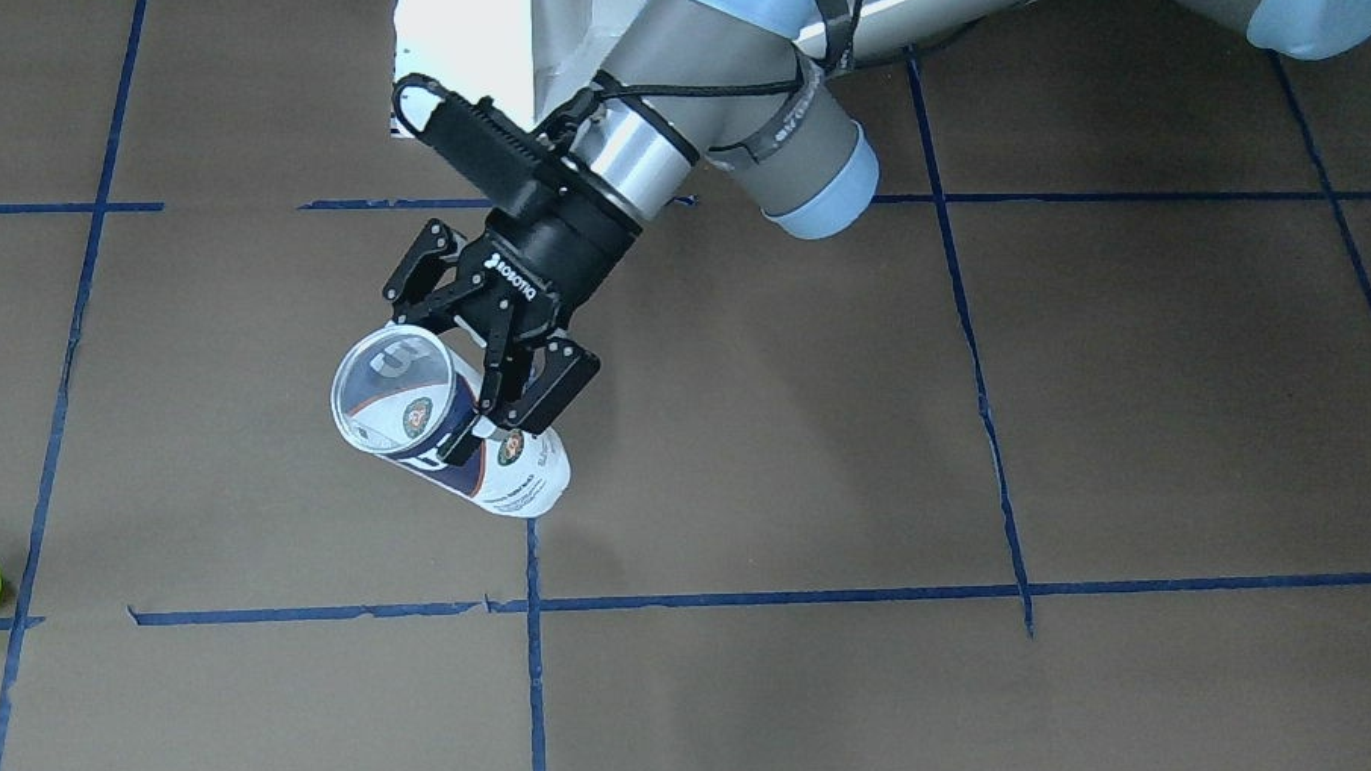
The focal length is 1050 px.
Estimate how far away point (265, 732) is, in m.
0.786
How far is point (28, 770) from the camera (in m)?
0.765
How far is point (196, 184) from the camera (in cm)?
98.9
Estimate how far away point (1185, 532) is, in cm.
88.5
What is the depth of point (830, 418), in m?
0.916
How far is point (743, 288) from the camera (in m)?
0.971
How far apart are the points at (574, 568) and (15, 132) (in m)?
0.696
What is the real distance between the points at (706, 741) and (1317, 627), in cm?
51.3
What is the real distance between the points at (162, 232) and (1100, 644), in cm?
89.3
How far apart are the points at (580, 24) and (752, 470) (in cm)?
49.1
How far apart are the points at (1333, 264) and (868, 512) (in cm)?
55.1
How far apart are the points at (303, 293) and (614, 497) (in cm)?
34.3
